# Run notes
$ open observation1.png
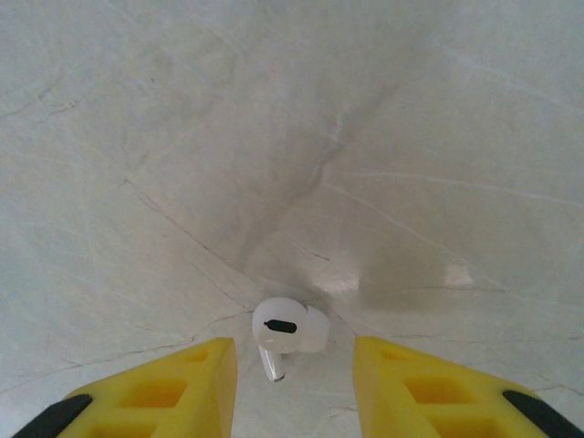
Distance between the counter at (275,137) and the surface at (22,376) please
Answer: 0.163 meters.
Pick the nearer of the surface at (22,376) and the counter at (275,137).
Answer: The counter at (275,137).
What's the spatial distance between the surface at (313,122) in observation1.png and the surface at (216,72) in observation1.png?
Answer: 0.026 meters.
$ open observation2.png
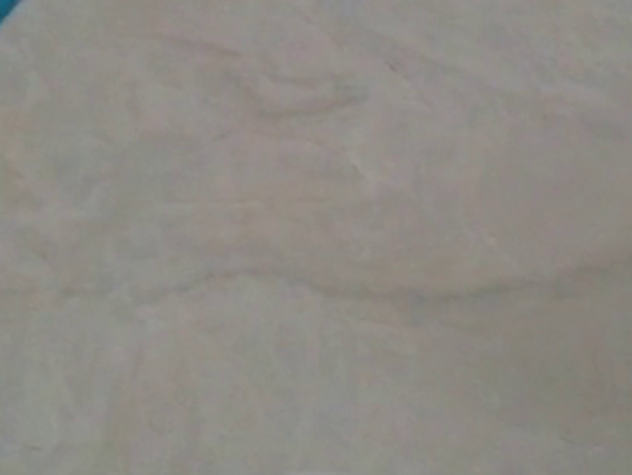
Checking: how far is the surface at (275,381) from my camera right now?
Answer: 0.431 meters.
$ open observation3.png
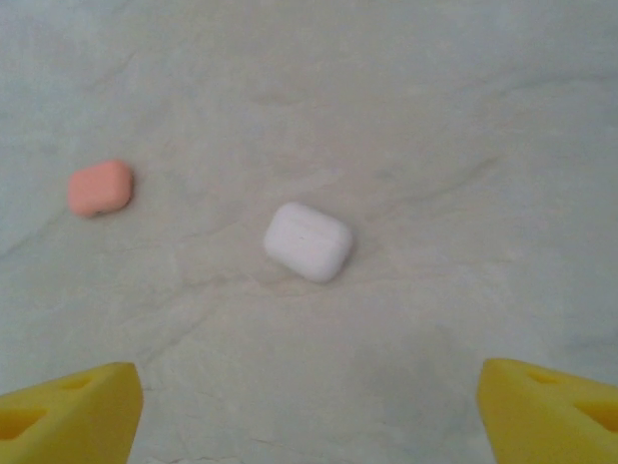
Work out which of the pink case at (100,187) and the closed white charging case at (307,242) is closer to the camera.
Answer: The closed white charging case.
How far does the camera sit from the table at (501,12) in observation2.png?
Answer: 0.508 meters.
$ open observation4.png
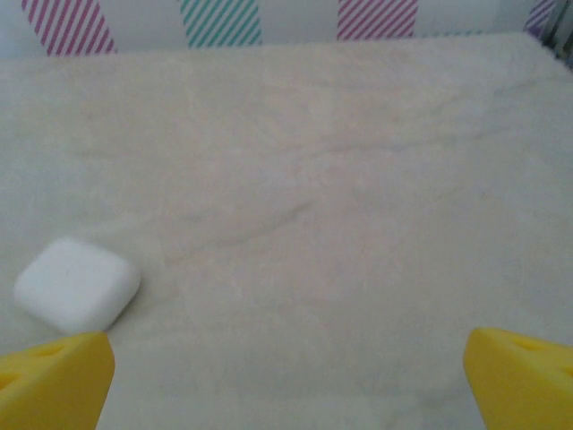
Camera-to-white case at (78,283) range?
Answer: 0.173 meters.
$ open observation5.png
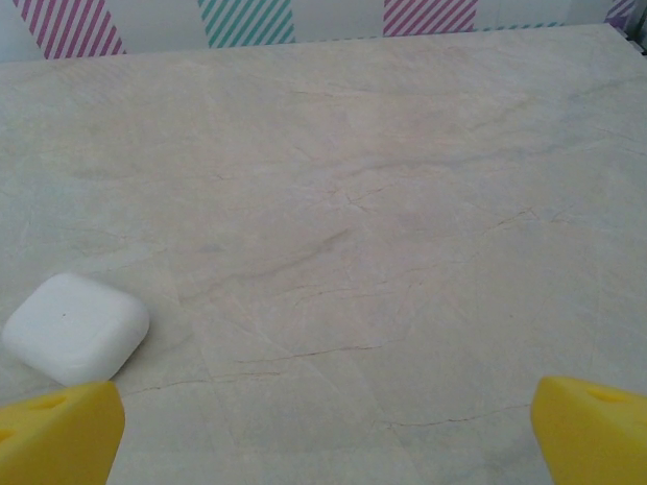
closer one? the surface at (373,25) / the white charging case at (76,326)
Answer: The white charging case at (76,326).
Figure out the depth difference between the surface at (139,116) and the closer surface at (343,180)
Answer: 0.068 meters.
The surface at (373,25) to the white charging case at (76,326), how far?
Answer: 0.373 meters.
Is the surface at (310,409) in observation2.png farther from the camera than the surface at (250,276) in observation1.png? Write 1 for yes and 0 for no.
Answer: 1
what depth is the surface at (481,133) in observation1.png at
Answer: 0.078 meters.
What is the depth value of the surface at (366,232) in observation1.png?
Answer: 0.094 meters.
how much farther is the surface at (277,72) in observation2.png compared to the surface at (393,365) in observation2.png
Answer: 0.131 meters.
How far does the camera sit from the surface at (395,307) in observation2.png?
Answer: 0.430 meters.
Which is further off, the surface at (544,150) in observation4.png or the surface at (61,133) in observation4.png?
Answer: The surface at (61,133) in observation4.png.
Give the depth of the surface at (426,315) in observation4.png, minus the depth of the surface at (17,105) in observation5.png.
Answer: -0.173 meters.
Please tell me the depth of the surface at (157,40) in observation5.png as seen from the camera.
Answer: 0.411 meters.
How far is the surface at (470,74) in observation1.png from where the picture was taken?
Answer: 0.074 meters.
